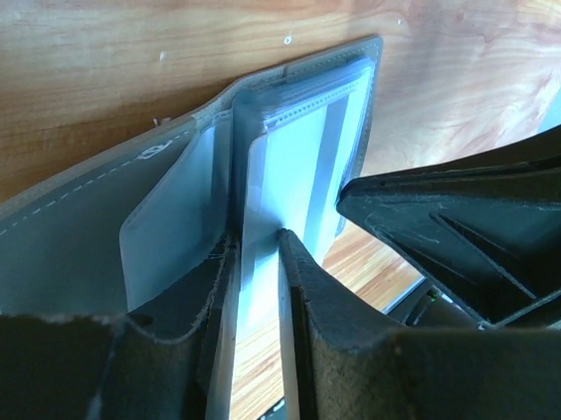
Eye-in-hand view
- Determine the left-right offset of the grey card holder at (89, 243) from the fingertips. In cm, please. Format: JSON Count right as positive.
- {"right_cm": -4.2}
